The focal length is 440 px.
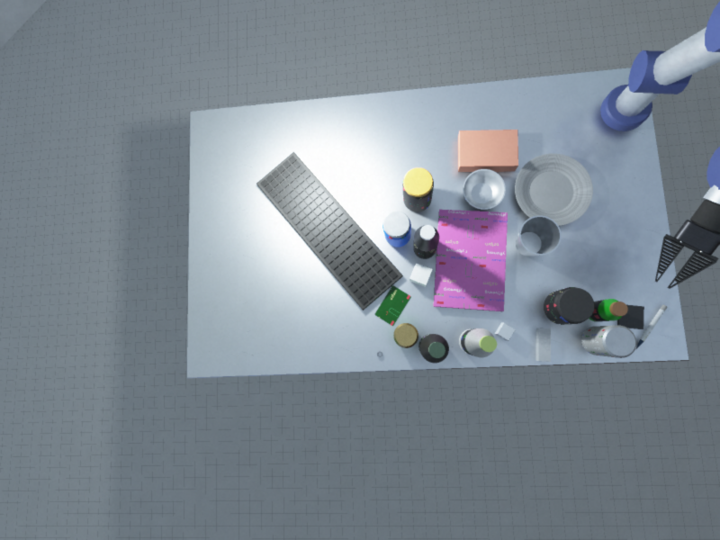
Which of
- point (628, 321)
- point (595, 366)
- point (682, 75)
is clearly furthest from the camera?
point (595, 366)

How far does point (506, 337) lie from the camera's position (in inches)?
40.11

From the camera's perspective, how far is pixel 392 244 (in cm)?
107.7

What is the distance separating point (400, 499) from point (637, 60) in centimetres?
176.3

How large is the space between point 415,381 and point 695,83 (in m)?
1.843

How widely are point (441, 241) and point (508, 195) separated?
203mm

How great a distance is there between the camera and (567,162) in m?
1.074

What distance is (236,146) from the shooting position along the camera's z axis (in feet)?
3.916

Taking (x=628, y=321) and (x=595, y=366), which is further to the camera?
(x=595, y=366)

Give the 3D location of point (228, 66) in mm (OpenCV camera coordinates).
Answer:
(-677, -1047, 2283)

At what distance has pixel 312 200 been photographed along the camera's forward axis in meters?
1.134

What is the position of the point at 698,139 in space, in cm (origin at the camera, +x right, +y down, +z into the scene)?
(150.4, -58.1, 197.4)

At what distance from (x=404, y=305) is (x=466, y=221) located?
253 millimetres

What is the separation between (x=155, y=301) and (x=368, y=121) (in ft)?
4.953

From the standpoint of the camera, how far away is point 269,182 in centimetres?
115.0

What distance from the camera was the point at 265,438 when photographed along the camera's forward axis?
78.61 inches

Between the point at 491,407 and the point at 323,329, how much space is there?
1134 millimetres

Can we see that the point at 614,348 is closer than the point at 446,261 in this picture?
Yes

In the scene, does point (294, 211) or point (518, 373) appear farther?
point (518, 373)

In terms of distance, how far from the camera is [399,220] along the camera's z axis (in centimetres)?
100.2

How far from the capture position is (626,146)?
1080 mm

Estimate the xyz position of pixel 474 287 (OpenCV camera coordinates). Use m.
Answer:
(0.272, 0.042, 1.053)

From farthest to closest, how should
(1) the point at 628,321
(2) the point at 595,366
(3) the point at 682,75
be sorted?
(2) the point at 595,366 → (1) the point at 628,321 → (3) the point at 682,75
